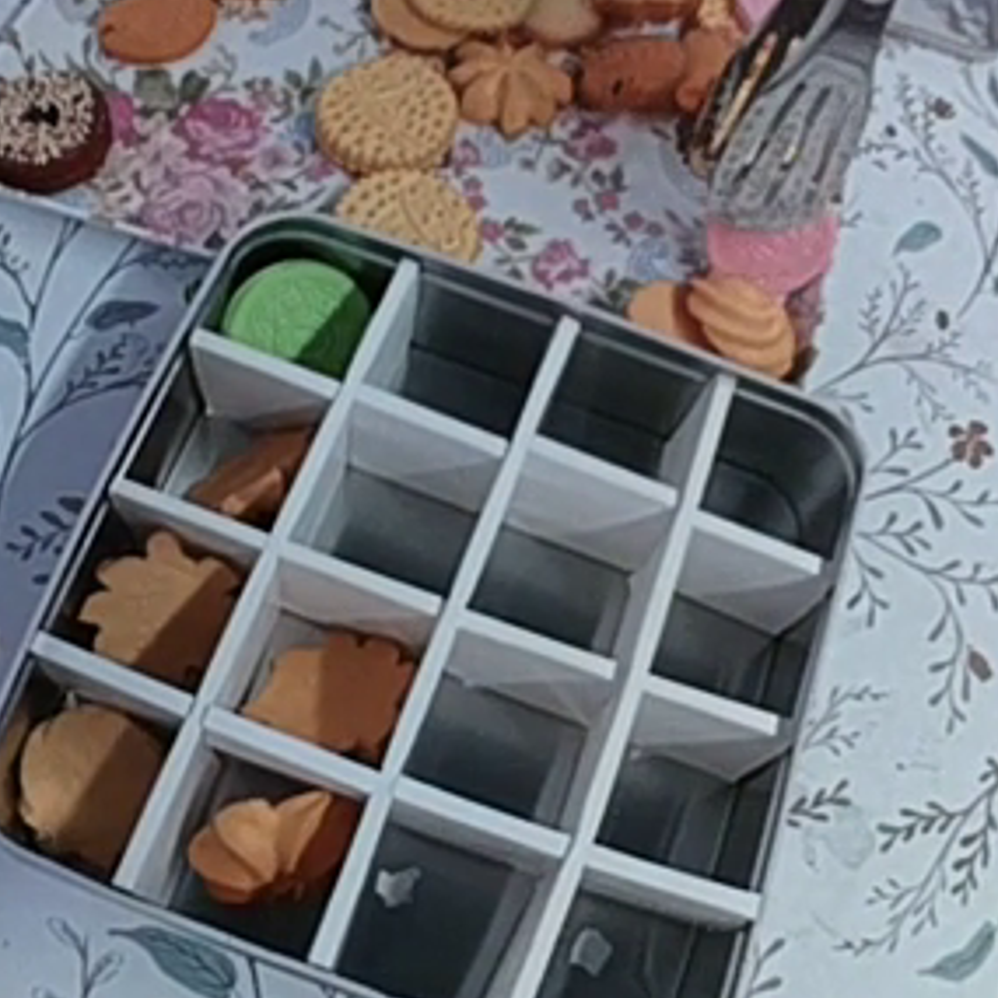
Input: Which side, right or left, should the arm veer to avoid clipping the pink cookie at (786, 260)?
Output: left
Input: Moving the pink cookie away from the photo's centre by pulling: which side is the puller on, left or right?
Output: right
